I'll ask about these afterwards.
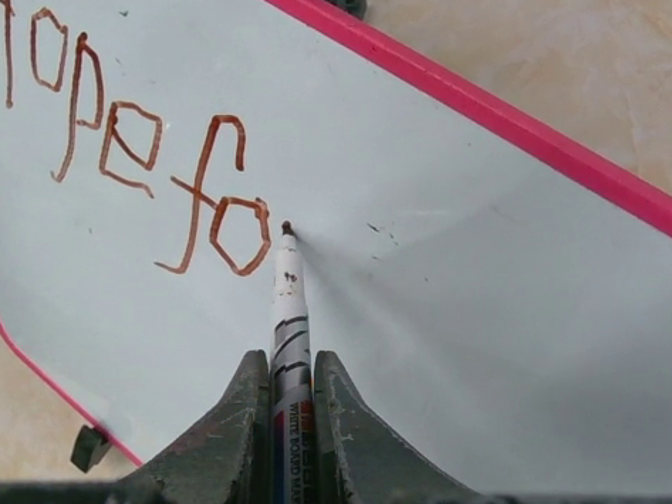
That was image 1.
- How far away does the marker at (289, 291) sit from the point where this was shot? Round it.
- 6 in.
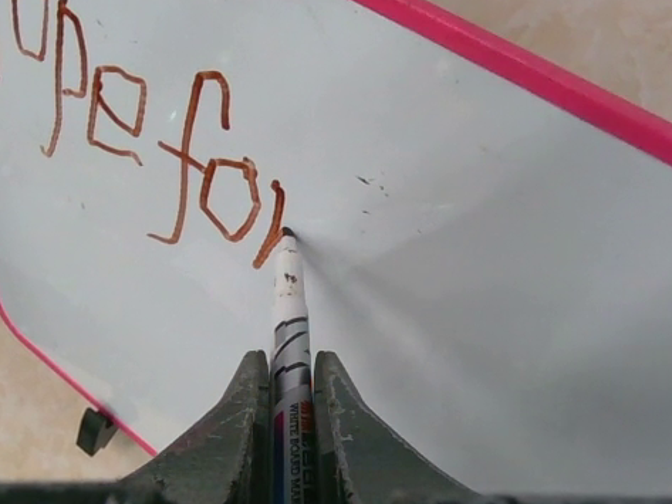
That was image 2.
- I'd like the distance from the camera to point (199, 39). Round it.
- 7 in.
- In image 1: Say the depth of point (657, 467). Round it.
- 6 in.
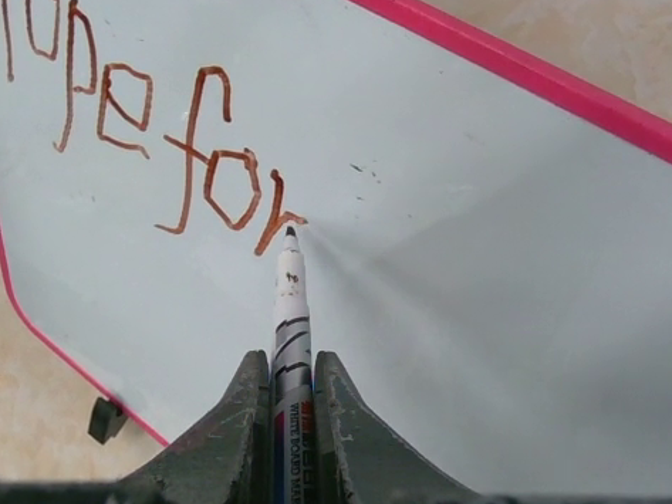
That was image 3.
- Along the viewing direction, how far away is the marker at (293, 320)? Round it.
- 6 in.
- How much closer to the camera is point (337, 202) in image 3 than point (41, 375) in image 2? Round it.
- 8 in.
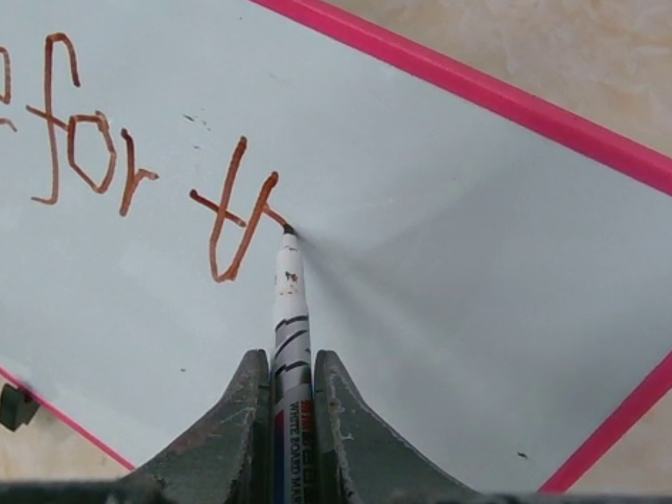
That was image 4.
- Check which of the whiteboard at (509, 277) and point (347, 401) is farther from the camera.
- The whiteboard at (509, 277).
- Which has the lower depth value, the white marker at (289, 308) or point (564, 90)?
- The white marker at (289, 308).
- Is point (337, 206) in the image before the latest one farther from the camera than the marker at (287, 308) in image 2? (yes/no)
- Yes.
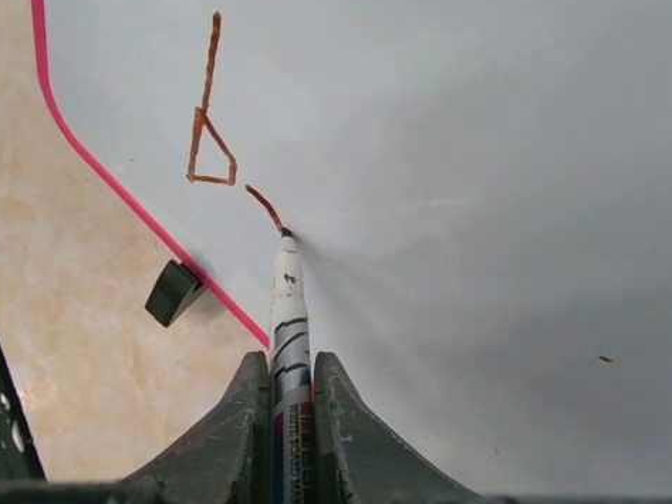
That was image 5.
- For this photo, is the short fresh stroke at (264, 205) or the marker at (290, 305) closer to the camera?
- The marker.
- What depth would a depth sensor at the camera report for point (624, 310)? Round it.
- 5 in.
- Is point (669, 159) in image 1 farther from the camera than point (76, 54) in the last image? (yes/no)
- Yes.
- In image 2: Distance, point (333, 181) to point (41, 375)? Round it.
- 12 in.
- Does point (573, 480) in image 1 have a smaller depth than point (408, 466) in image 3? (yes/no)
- No.
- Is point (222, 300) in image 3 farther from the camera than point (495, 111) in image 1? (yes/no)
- Yes.
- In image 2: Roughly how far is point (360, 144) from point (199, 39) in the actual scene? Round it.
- 2 in.
